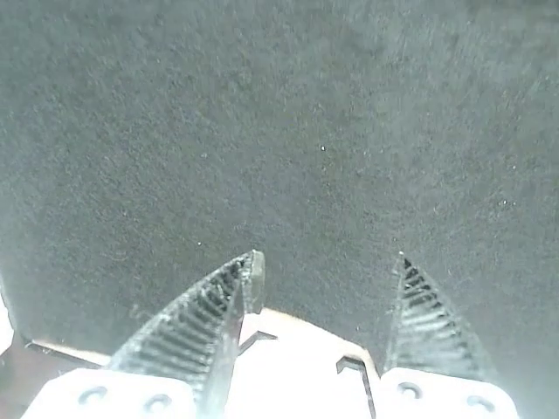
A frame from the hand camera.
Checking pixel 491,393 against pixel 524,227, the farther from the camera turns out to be pixel 524,227.
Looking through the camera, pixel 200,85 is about 9 inches away.
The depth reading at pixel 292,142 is 9 inches.
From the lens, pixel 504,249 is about 9 inches away.
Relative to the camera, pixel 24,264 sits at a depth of 10 inches.
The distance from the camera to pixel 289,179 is 9 inches.
